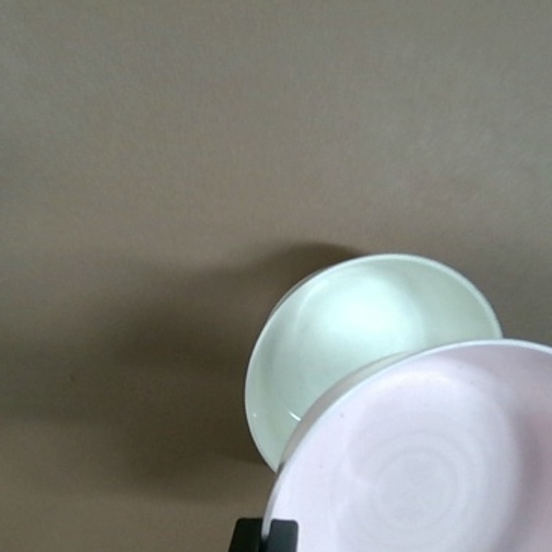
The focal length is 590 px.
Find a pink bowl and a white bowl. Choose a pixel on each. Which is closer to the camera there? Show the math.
Pink bowl: at (477, 492), depth ~ 19.2 cm
White bowl: at (358, 342), depth ~ 28.1 cm
Compare the depths: 19.2 < 28.1
Closer to the camera: pink bowl
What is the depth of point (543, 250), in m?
0.297
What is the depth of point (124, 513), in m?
0.297
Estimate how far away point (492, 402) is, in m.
0.183
